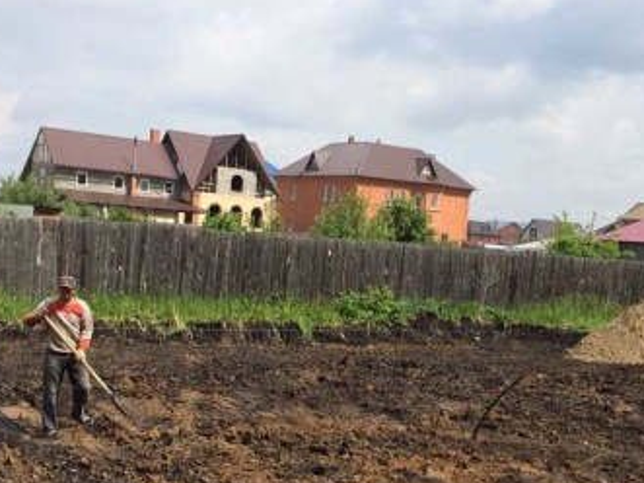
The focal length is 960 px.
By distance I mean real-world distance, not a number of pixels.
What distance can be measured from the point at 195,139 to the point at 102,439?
62282 mm

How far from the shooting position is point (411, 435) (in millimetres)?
10556

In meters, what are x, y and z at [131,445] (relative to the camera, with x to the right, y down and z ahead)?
(-1.86, 1.99, 9.39)

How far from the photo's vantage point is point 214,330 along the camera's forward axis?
1878cm

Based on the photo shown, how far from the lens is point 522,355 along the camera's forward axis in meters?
19.2

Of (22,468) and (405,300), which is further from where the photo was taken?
(405,300)

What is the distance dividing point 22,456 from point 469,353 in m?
11.7

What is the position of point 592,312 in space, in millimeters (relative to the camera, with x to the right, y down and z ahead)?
(7626, 2000, 26661)

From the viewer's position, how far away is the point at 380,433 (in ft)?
34.8

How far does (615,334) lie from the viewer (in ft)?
65.2

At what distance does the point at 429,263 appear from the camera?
24.9 meters

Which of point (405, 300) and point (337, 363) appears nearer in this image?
point (337, 363)

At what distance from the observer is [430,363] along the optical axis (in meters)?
16.7

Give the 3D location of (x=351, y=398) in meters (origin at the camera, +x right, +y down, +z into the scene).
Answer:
(0.40, 2.12, 12.87)

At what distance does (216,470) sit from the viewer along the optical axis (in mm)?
8563

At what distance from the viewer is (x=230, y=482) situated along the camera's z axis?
8.20 meters

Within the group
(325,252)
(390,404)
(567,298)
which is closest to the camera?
(390,404)

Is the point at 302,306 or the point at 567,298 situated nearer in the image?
the point at 302,306

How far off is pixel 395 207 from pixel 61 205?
2097cm

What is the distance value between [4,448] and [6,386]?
2833mm

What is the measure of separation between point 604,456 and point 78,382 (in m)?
5.57

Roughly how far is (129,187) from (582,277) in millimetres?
44455

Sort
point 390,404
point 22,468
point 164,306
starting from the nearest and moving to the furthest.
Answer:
point 22,468 → point 390,404 → point 164,306
